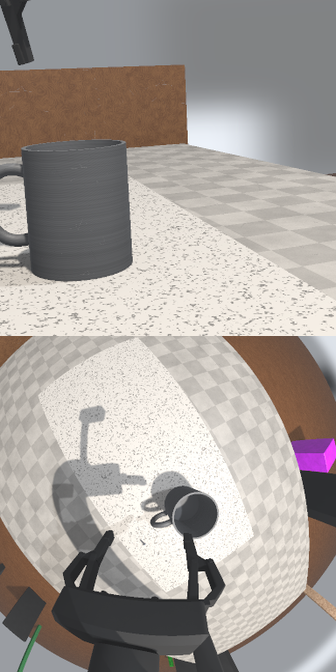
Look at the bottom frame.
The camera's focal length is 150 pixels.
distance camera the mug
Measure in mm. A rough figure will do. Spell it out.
three hundred thirty-six millimetres
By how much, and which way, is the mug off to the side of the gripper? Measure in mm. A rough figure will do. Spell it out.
sixty-eight millimetres right
